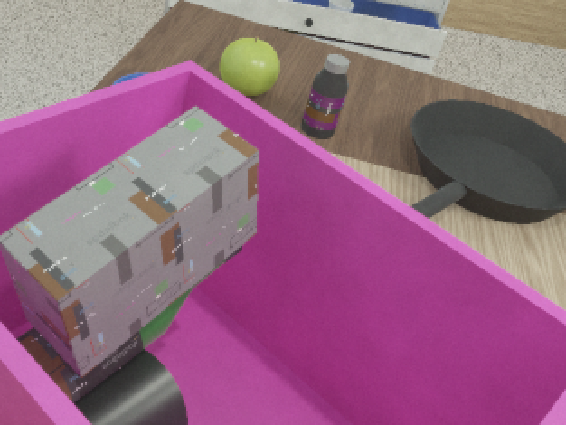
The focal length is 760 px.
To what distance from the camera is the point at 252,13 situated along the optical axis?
227.1cm

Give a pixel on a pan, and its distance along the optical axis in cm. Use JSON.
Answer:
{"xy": [494, 163], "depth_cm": 105.9}

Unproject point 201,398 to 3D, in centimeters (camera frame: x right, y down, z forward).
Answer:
(-6.9, 15.7, 65.8)

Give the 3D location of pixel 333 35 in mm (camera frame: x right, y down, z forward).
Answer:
(159, -551, 2324)

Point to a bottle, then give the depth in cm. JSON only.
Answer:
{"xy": [326, 98], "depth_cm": 97.7}

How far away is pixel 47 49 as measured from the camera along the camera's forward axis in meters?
2.54

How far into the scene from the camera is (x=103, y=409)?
545 millimetres

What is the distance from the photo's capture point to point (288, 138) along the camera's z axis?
59.8 cm

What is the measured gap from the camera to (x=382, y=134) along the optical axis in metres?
1.06

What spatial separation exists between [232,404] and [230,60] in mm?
511

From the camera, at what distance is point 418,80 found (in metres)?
1.22

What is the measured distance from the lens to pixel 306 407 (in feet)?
2.22

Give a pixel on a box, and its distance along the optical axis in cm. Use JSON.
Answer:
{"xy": [132, 237], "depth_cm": 46.6}

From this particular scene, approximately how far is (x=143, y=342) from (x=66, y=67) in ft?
6.90

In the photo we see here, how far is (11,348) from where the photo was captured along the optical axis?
1.278ft

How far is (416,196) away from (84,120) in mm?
506
